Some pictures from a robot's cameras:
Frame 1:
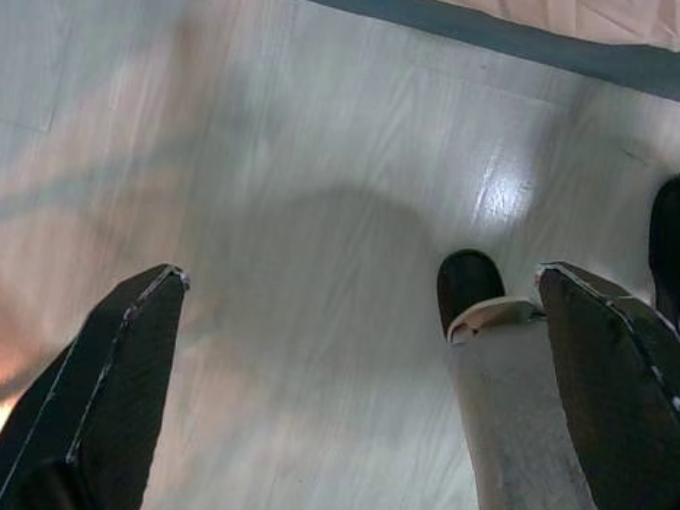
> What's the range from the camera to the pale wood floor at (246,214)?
0.651 m.
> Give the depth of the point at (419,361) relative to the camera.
0.664 m.
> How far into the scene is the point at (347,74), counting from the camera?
0.610 m.
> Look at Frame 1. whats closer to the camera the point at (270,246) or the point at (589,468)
The point at (589,468).
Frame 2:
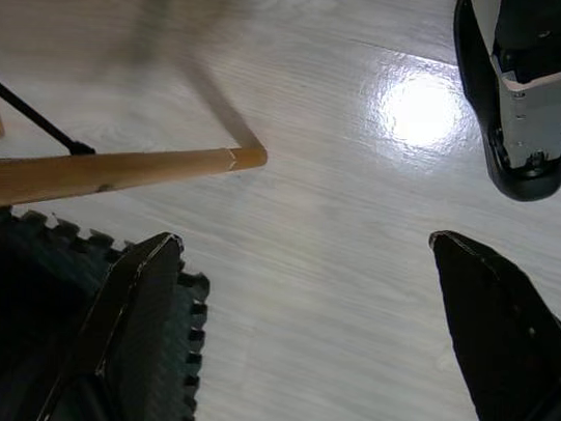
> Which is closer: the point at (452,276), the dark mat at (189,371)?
The point at (452,276).
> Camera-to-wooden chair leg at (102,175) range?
0.279 m.
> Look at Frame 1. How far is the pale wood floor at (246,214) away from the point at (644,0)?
0.437 m.
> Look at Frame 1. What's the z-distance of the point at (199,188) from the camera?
0.652 m.
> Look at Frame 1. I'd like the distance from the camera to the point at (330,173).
0.632 m.
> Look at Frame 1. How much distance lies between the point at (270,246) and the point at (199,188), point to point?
0.102 m.
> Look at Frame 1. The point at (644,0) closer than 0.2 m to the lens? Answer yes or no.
No.
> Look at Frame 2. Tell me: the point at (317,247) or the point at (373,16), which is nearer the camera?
The point at (373,16).
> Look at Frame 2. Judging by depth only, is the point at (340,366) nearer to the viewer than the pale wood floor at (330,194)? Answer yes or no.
No.
